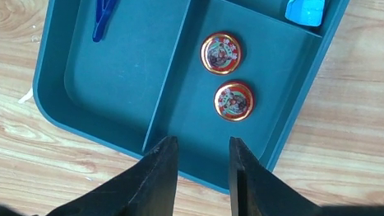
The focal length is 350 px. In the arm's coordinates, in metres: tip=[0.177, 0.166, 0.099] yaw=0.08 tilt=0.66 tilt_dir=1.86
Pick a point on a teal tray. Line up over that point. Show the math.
Teal tray: at (126, 78)
Going straight down, the gripper lands at: (226, 104)
Error right in the picture: about -0.068 m
Error up in the picture: about 0.013 m
Picture right, in the arm's axes = (cos(yaw), sin(yaw)) = (cos(0.08), sin(0.08)) = (0.997, 0.080)
Picture up, in the arm's axes = (-sin(yaw), cos(yaw)) = (-0.080, 0.997)
Move = error right * picture right + error up * picture up = -0.068 * (0.997, 0.080) + 0.013 * (-0.080, 0.997) = (-0.069, 0.008) m
Target = tip + move = (0.177, 0.166) + (-0.069, 0.008) = (0.108, 0.174) m
Length of the move = sqrt((-0.069)^2 + 0.008^2) = 0.069 m
Lined up before moving (within 0.02 m)? 0.069 >= 0.02, so no
